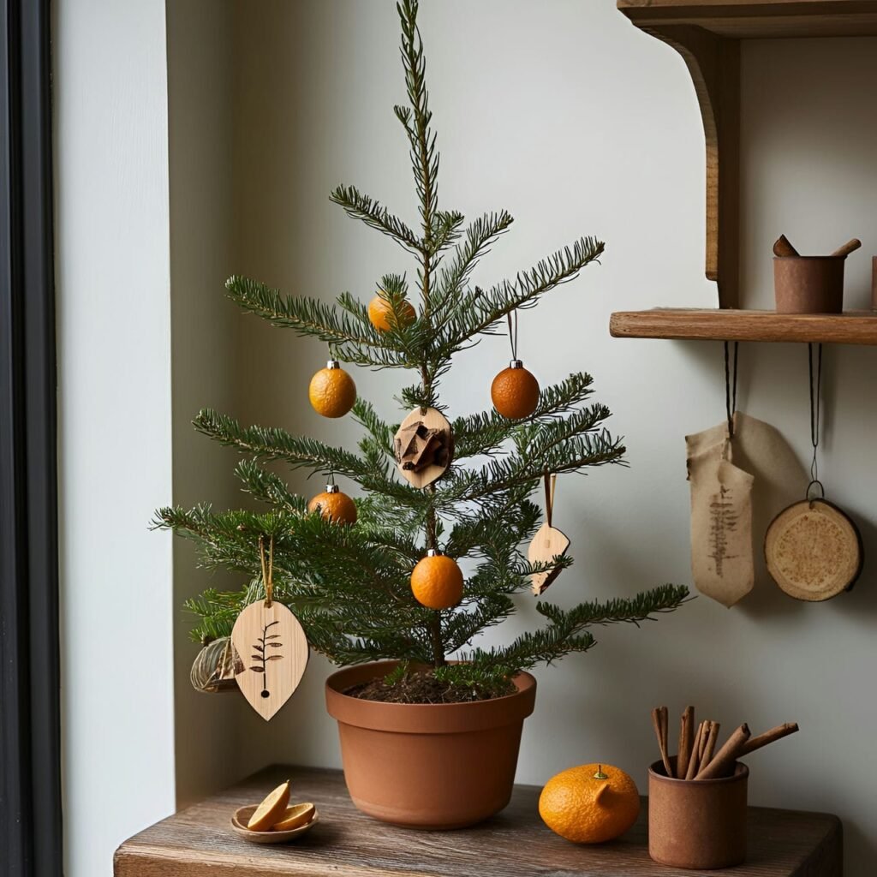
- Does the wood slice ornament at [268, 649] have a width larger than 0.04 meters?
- yes
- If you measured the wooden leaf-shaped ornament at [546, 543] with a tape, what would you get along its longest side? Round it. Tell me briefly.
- 0.1 meters.
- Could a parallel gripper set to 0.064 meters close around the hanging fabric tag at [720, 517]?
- yes
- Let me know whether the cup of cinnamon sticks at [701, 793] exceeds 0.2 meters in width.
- no
